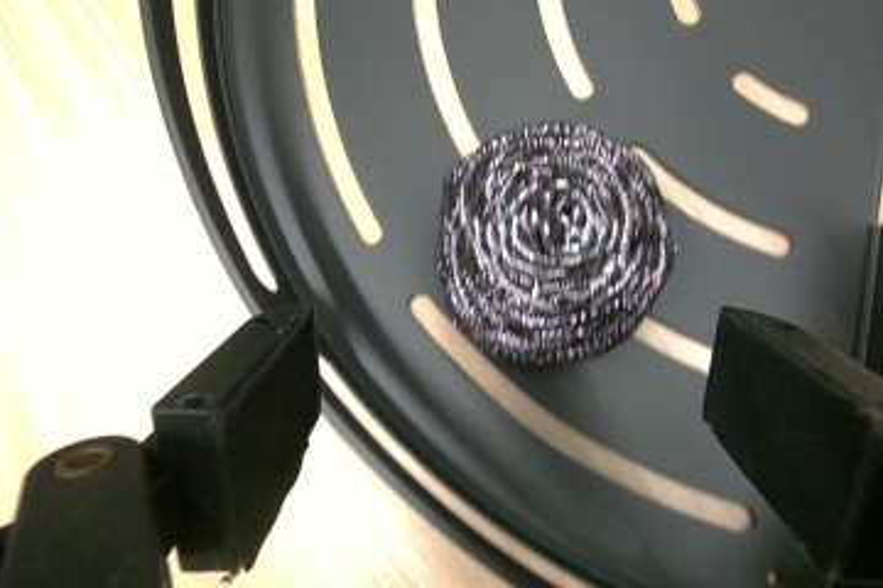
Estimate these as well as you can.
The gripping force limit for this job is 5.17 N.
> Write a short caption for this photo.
A metal scouring pad rests on a dark slotted tray between two black gripper fingers.
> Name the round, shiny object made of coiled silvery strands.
A steel scrubber
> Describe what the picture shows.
A round, curly metal scrubber lies on a dark, rounded tray with curved slots, with black gripper fingers on either side and a pale wood-like surface underneath.
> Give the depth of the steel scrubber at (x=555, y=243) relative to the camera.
Roughly 0.127 m.
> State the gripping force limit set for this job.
The gripping force limit is 5.17 N.
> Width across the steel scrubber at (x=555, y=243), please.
Roughly 0.057 m.
